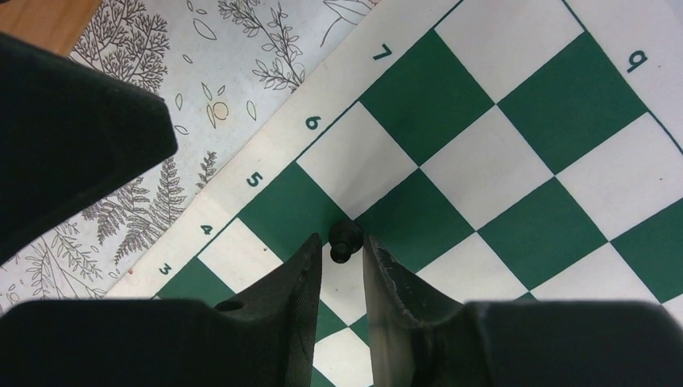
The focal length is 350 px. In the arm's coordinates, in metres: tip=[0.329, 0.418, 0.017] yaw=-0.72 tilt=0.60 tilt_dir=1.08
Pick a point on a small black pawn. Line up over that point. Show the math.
Small black pawn: at (345, 235)
Where the gripper would land: (342, 240)
Offset right in the image ≈ 0.001 m
Offset up in the image ≈ 0.002 m
Image right, in the arm's axes = (cos(yaw), sin(yaw)) = (cos(-0.72), sin(-0.72)) = (0.752, -0.659)
Image up, in the arm's axes = (-sin(yaw), cos(yaw)) = (0.659, 0.752)
Move = offset right × image right + offset up × image up = 0.001 × (0.752, -0.659) + 0.002 × (0.659, 0.752) = (0.002, 0.001) m
Target = tip + move = (0.329, 0.418) + (0.002, 0.001) = (0.331, 0.419) m
Length of the move = √(0.002² + 0.001²) = 0.002 m
Lined up before the move (within 0.02 m)? 0.002 < 0.02, so yes
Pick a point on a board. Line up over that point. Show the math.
Board: at (478, 132)
Where the gripper would land: (342, 240)
Offset right in the image ≈ 0.052 m
Offset up in the image ≈ 0.045 m
Image right, in the arm's axes = (cos(yaw), sin(yaw)) = (cos(-0.72), sin(-0.72)) = (0.752, -0.659)
Image up, in the arm's axes = (-sin(yaw), cos(yaw)) = (0.659, 0.752)
Move = offset right × image right + offset up × image up = 0.052 × (0.752, -0.659) + 0.045 × (0.659, 0.752) = (0.069, 0.000) m
Target = tip + move = (0.329, 0.418) + (0.069, 0.000) = (0.398, 0.418) m
Length of the move = √(0.069² + 0.000²) = 0.069 m
Lined up before the move (within 0.02 m)? 0.069 ≥ 0.02, so no
